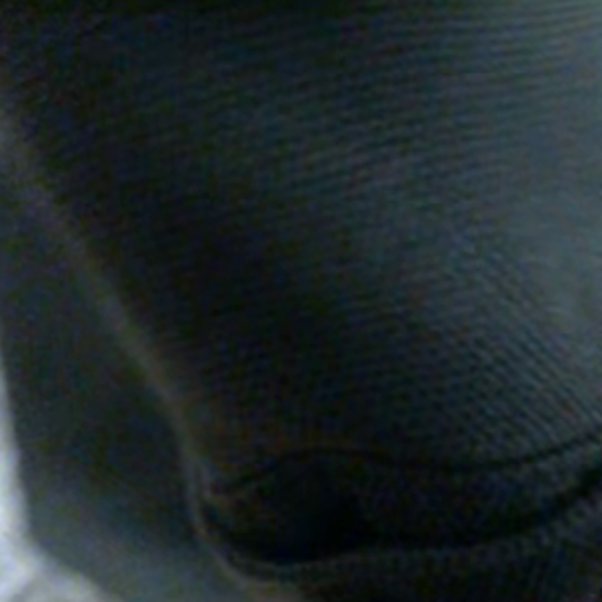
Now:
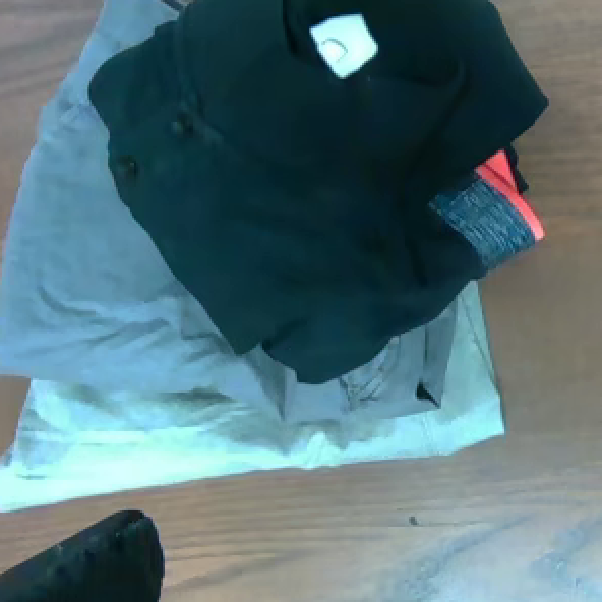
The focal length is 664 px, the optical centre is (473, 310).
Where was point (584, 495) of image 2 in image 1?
out of view
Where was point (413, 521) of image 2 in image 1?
out of view
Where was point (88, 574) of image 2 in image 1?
on the gripper
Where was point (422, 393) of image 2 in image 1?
out of view
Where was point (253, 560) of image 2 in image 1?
out of view
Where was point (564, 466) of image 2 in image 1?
out of view
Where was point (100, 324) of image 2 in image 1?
out of view
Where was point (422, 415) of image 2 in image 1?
out of view
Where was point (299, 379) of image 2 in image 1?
out of view
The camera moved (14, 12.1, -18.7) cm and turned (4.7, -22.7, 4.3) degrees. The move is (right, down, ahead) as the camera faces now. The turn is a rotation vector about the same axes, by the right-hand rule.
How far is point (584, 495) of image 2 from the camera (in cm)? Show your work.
In image 1: out of view, so can't triangulate
Depth by eye: about 42.9 cm
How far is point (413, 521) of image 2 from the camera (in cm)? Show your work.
In image 1: out of view, so can't triangulate
Depth by eye: about 43.3 cm
